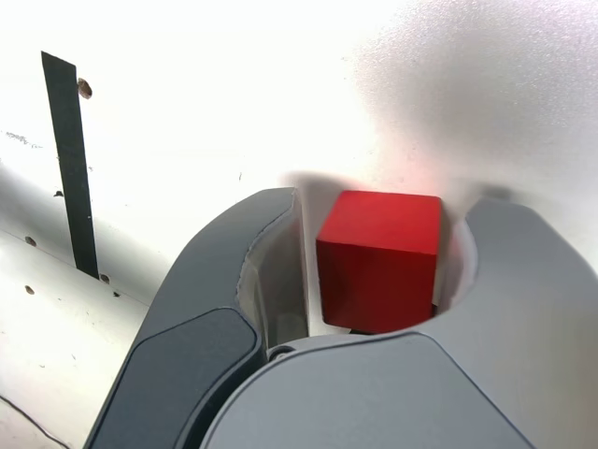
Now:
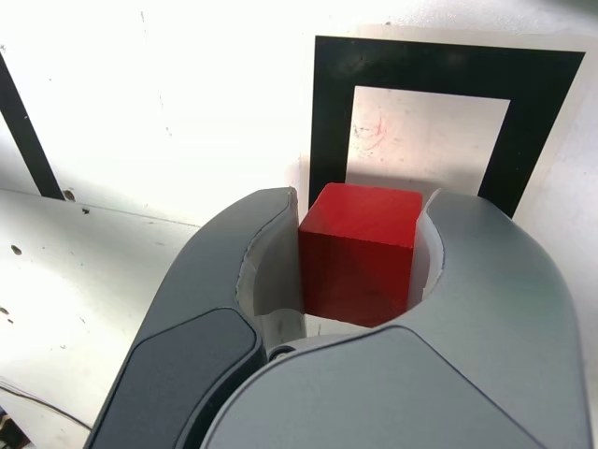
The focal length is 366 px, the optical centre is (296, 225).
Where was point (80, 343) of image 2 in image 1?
[63, 369]
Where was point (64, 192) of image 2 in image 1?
[99, 273]
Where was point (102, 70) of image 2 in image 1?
[177, 218]
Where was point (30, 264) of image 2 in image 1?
[38, 303]
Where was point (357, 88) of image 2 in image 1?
hidden
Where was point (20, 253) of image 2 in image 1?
[32, 293]
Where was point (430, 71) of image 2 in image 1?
hidden
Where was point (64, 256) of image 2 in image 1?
[76, 311]
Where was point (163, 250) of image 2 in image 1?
hidden
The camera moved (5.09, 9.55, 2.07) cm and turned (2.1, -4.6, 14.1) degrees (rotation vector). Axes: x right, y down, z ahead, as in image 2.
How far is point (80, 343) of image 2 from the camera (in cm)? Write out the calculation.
Match in image 1: (63, 369)
Lens distortion: small
Corrected for the turn = (63, 369) rotated by (-2.1, 4.6, -14.1) degrees = (140, 426)
Disparity in y = 426 - 343 = 83 px
Pixels from centre = 426 - 225 = 201 px
Depth = (focal length * move down - pixels from centre * move ahead) / disparity = (366 * 9.55 - 201 * 2.07) / 83 = (3495.3 - 416.07) / 83 = 3079.23 / 83 = 37.1 cm
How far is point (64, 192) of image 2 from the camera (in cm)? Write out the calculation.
Match in image 1: (99, 273)
Lens distortion: small
Corrected for the turn = (99, 273) rotated by (-2.1, 4.6, -14.1) degrees = (152, 326)
Disparity in y = 326 - 192 = 134 px
Pixels from centre = 326 - 225 = 101 px
Depth = (focal length * move down - pixels from centre * move ahead) / disparity = (366 * 9.55 - 101 * 2.07) / 134 = (3495.3 - 209.07) / 134 = 3286.23 / 134 = 24.5 cm
